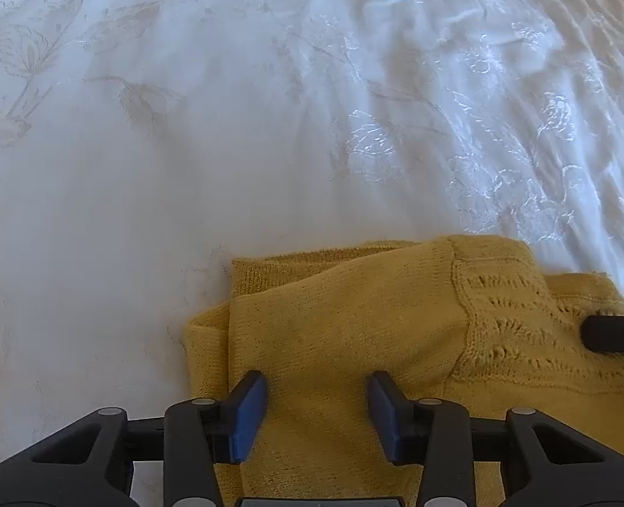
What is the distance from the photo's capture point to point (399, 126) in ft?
0.782

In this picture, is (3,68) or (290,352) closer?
(290,352)

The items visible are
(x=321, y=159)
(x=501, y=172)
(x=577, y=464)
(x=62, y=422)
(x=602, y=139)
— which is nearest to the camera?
(x=577, y=464)

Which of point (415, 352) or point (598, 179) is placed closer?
point (415, 352)

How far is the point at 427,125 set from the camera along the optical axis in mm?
244

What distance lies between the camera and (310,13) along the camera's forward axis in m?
0.276

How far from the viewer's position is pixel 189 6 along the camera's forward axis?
253 millimetres

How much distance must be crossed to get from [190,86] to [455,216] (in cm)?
16.2

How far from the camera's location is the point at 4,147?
0.554 ft

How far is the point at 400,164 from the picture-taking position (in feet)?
0.735

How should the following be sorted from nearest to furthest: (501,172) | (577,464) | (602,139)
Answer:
(577,464) → (501,172) → (602,139)

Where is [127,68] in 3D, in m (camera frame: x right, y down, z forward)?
(-0.108, -0.110, 0.215)

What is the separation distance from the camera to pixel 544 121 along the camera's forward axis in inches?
10.95

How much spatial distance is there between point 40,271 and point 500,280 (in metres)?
0.199

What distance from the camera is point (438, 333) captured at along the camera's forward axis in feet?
0.516

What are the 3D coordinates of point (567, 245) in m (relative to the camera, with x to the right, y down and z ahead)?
(0.154, -0.007, 0.222)

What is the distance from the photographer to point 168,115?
20.4 centimetres

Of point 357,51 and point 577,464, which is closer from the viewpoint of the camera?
point 577,464

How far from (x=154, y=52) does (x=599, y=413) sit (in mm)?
315

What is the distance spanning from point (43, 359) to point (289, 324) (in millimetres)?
97

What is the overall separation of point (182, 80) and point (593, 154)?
11.96 inches

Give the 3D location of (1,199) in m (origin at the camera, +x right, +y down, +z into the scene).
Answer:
(-0.144, -0.028, 0.157)

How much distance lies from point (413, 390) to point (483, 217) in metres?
0.113
